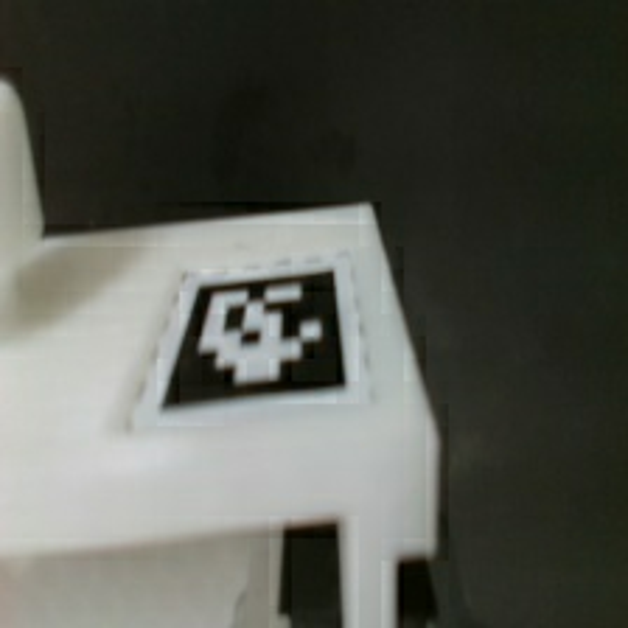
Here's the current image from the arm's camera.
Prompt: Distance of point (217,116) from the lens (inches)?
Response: ~4.9 in.

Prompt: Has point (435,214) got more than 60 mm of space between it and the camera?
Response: Yes.

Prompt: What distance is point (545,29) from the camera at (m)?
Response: ~0.126 m.

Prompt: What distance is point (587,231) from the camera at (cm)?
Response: ~14.0 cm.

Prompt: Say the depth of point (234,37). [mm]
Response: ~121 mm.

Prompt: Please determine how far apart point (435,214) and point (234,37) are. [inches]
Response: ~2.6 in.

